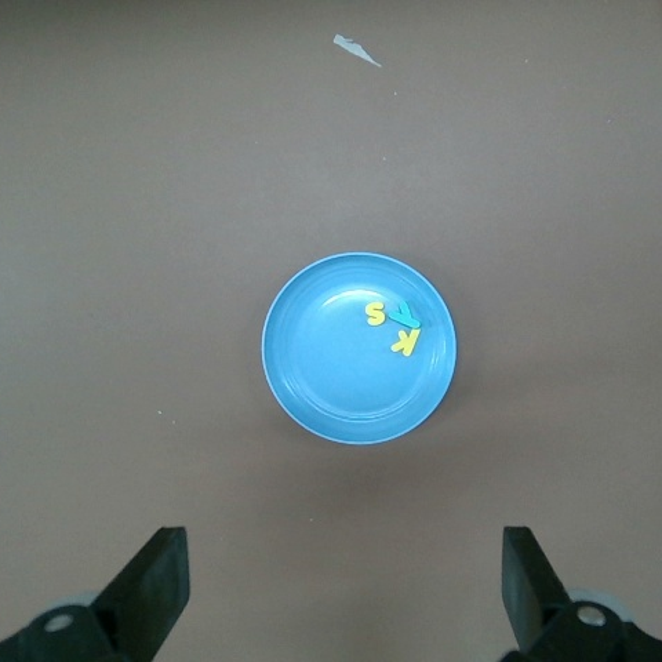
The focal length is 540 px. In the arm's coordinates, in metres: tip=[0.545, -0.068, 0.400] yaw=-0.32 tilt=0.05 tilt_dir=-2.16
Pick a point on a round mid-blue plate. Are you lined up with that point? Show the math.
Round mid-blue plate: pixel (359, 337)
Going straight down, the gripper lands at: (376, 343)
Offset right in the image ~ -0.018 m
Offset up in the image ~ 0.007 m
Image right, in the arm's axes = (cos(yaw), sin(yaw)) = (cos(-0.32), sin(-0.32)) = (0.949, -0.315)
Image up, in the arm's axes = (-sin(yaw), cos(yaw)) = (0.315, 0.949)
Move = offset right * image right + offset up * image up = -0.018 * (0.949, -0.315) + 0.007 * (0.315, 0.949) = (-0.015, 0.012) m
New position = tip + move = (0.545, -0.068) + (-0.015, 0.012) = (0.530, -0.056) m
Distance to move = sqrt((-0.015)**2 + 0.012**2) = 0.019 m
Lined up (within 0.02 m)? 0.019 < 0.02, so yes
